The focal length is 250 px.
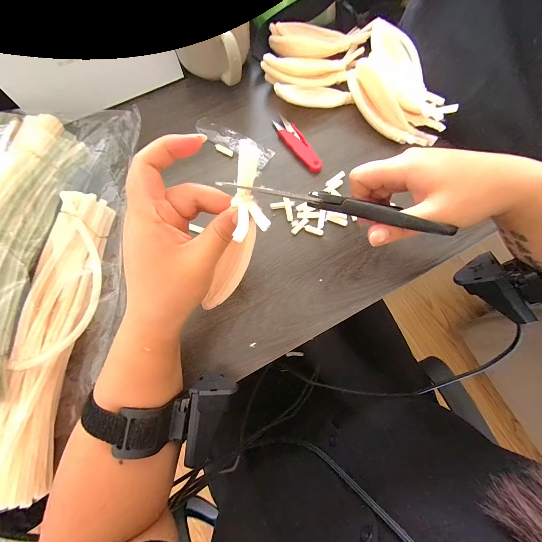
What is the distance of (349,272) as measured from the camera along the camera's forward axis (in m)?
0.300

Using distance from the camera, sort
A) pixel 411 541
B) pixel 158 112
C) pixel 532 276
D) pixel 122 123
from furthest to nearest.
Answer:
pixel 158 112 > pixel 122 123 > pixel 532 276 > pixel 411 541

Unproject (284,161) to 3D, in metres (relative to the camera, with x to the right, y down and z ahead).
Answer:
(0.019, -0.153, 0.343)

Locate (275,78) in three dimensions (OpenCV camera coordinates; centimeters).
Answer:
(0.7, -27.4, 35.3)

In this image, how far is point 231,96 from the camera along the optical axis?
0.374 metres

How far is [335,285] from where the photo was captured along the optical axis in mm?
296

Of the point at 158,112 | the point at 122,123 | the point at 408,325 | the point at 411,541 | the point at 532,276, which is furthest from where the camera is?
the point at 408,325

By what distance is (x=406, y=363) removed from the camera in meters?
0.478

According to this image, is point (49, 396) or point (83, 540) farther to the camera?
point (49, 396)

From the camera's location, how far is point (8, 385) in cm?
22.2

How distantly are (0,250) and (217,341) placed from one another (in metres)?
0.220

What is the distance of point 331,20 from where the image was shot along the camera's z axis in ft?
1.289

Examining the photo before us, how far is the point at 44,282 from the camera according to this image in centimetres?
25.6

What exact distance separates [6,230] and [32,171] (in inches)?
2.76

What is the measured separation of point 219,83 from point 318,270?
0.330 meters

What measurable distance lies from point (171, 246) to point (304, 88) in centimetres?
32.9

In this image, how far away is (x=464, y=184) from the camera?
186mm

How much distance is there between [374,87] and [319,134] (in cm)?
8.7

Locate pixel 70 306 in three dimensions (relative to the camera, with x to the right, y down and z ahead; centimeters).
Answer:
(-21.9, 3.9, 27.0)

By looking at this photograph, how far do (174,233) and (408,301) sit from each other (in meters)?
1.108

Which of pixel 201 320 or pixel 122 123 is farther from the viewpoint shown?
pixel 122 123

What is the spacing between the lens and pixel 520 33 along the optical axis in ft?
0.933

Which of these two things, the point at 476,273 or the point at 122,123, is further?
the point at 122,123
